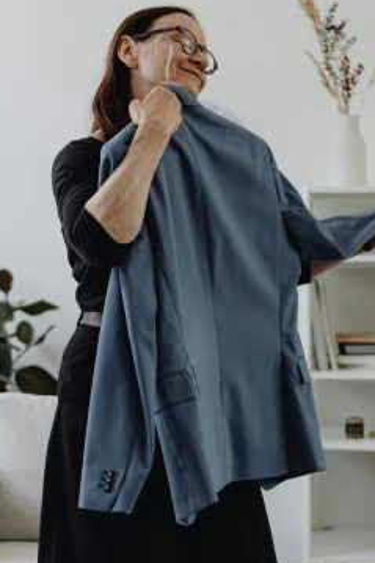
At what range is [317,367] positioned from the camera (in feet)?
12.8

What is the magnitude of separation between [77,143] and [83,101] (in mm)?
2383

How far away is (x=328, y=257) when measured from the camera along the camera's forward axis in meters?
2.02

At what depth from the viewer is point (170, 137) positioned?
1.85m

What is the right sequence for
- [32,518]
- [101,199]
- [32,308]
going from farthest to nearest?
[32,308] > [32,518] > [101,199]

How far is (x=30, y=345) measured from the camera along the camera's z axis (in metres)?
4.10

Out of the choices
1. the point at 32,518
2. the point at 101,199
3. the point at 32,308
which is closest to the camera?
the point at 101,199

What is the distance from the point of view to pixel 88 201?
1.79m

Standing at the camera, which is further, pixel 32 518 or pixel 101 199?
pixel 32 518

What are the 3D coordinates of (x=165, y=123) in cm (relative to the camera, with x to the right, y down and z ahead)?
(-3, -24, 180)

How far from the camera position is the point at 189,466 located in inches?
69.1

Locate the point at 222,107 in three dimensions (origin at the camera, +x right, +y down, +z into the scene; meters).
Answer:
(0.12, -0.61, 4.21)

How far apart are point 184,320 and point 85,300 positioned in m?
0.22

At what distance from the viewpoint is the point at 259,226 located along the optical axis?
1944mm

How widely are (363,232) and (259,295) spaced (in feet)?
0.78

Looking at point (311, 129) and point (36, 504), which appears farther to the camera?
point (311, 129)

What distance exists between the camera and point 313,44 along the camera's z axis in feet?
13.8

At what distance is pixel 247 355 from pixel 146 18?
573 millimetres

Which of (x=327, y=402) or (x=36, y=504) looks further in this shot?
(x=327, y=402)

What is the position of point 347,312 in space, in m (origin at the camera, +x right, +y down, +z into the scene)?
(0.56, 0.11, 4.21)

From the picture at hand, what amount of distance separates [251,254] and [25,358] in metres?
2.51

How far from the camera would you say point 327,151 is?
166 inches

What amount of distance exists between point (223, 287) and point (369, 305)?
94.2 inches
